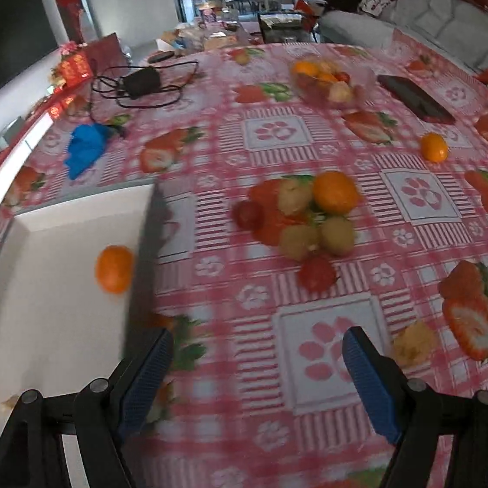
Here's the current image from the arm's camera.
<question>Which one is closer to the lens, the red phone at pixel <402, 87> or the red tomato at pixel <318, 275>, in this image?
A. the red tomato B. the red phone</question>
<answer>A</answer>
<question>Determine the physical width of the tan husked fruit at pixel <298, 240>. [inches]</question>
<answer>1.1 inches</answer>
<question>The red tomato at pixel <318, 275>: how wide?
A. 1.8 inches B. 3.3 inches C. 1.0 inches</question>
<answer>C</answer>
